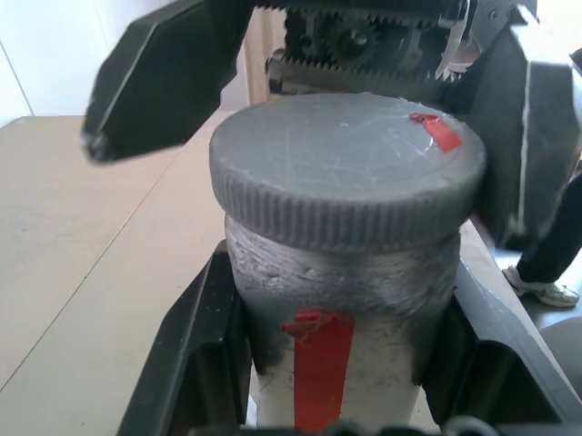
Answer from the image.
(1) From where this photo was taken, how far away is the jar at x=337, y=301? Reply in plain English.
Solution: Around 57 mm.
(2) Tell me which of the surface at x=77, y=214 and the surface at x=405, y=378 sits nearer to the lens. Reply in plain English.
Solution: Going with the surface at x=405, y=378.
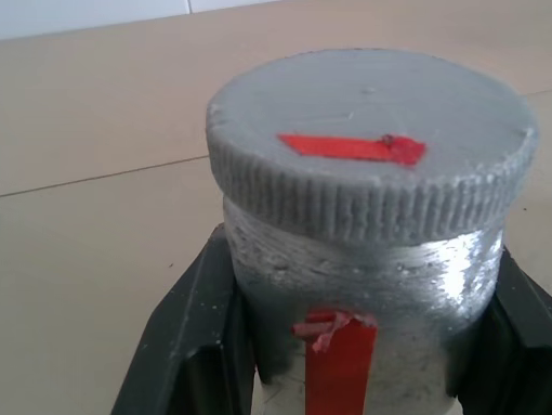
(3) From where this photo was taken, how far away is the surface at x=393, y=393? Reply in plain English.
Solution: Around 66 mm.
